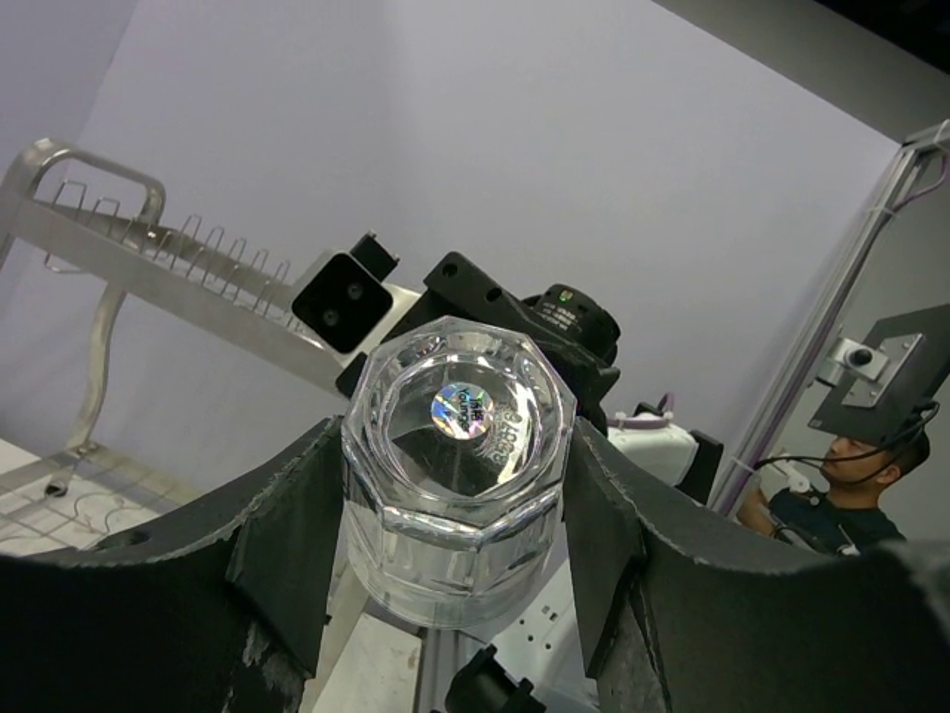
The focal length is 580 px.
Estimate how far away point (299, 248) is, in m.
0.80
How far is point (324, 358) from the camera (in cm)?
45.4
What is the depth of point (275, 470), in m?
0.11
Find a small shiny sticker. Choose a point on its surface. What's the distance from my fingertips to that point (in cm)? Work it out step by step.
Where the fingertips would meet: at (452, 456), depth ≈ 14.8 cm
Small shiny sticker: at (463, 407), depth ≈ 12.1 cm
Forward = object depth - fingertip depth = 12.1 - 14.8 = -2.7 cm
Right of the fingertips ≈ 0.4 cm
Down from the fingertips ≈ -1.5 cm
Straight-line distance = √(forward² + right² + down²) = √((-2.7)² + 0.4² + (-1.5)²) = 3.1 cm
